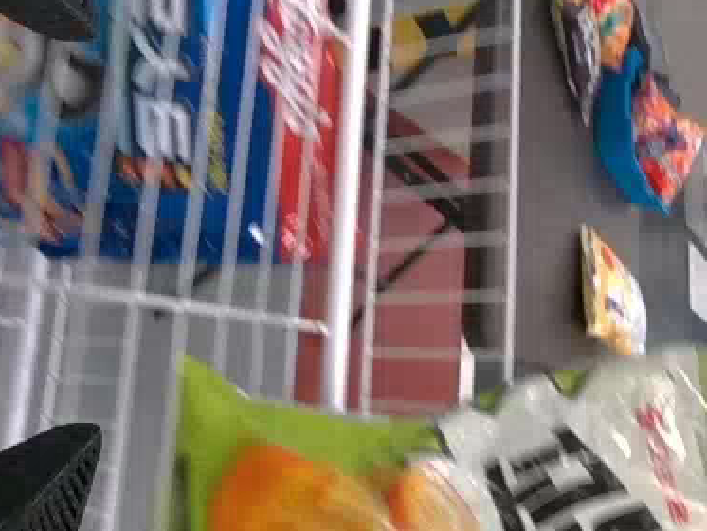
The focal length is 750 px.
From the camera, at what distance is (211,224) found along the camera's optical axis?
0.38 m

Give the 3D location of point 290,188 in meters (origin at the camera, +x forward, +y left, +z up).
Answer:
(0.395, 0.033, 0.041)

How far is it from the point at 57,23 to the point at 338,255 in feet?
0.83

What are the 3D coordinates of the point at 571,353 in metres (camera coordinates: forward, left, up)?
(1.178, -0.346, -0.140)

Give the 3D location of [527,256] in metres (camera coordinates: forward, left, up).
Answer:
(1.070, -0.252, 0.013)

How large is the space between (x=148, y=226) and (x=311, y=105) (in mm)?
106

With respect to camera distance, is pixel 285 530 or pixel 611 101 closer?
pixel 285 530

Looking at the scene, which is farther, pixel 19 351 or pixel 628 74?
pixel 628 74

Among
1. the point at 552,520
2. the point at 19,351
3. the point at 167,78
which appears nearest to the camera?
the point at 552,520

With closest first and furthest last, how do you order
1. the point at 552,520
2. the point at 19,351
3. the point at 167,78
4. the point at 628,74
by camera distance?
the point at 552,520
the point at 167,78
the point at 19,351
the point at 628,74

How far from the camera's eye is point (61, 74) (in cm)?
36.6

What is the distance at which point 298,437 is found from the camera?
0.29 m

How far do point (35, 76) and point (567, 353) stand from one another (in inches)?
37.83

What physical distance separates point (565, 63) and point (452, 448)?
3.440 feet

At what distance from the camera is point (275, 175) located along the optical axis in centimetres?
39.0

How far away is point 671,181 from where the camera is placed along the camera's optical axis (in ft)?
4.52

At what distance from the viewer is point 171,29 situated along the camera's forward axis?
0.36 metres

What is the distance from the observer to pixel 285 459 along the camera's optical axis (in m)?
0.28

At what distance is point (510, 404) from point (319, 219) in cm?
15.7

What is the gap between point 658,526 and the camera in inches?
10.43

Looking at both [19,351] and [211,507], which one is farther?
[19,351]

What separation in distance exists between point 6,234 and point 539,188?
87.0 cm

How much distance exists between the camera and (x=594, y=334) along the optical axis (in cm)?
118.0
